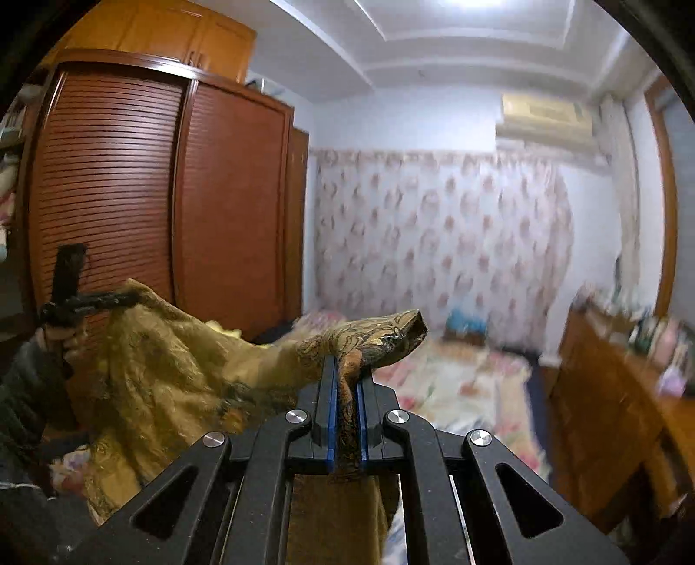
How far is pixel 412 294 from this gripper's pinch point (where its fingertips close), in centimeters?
217.0

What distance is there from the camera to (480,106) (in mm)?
1522

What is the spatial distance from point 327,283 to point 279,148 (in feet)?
4.632

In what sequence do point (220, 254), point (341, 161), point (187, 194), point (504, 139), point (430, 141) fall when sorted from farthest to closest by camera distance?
1. point (341, 161)
2. point (430, 141)
3. point (504, 139)
4. point (220, 254)
5. point (187, 194)

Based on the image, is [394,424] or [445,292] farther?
[445,292]

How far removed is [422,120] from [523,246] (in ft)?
4.103

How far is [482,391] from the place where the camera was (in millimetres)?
1005

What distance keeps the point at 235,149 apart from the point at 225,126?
0.448 ft

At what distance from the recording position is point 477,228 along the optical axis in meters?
1.836

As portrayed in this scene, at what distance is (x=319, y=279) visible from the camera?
2.610 meters

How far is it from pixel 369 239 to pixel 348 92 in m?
1.398

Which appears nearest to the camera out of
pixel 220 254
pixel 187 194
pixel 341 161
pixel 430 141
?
pixel 187 194

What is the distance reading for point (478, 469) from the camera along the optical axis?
5.7 cm

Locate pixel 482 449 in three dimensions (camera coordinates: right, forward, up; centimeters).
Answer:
(4.0, 6.3, -4.3)

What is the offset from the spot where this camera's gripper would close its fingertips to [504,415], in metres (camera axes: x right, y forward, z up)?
(0.616, 0.730, -0.411)

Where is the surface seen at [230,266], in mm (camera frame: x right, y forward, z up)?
(-582, 1302, 169)

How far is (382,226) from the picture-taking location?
218.3 centimetres

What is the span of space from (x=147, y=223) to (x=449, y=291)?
2.039 metres

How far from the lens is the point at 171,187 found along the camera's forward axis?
35.57 inches

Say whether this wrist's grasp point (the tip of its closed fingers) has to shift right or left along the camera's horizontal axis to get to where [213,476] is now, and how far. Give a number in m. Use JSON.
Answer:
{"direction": "left", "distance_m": 0.036}

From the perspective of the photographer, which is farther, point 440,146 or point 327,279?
point 327,279

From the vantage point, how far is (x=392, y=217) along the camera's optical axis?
2.123m

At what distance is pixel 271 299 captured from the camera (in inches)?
64.72

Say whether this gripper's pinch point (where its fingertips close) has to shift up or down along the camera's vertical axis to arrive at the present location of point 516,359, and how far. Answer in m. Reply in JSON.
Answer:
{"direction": "down", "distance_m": 0.287}

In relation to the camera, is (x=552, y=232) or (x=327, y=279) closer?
(x=552, y=232)

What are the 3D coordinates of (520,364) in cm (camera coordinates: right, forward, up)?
(92.4, 120.1, -34.2)

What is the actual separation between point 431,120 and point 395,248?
112.8cm
